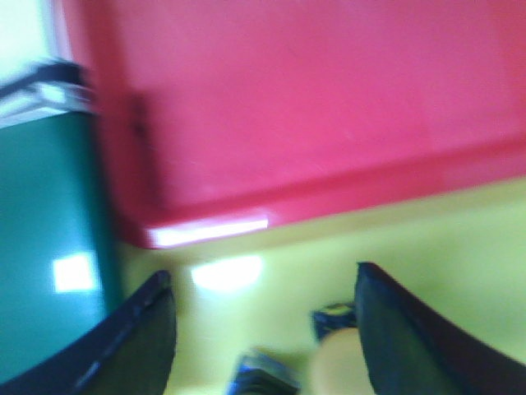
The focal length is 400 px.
Ignoring sideways offset, the red tray at (255,115) is ahead of the fingertips along the gripper's axis by 0.16 m.
Getting the TCP in line with the red tray at (255,115) takes 0.01 m to the left and 0.02 m up.
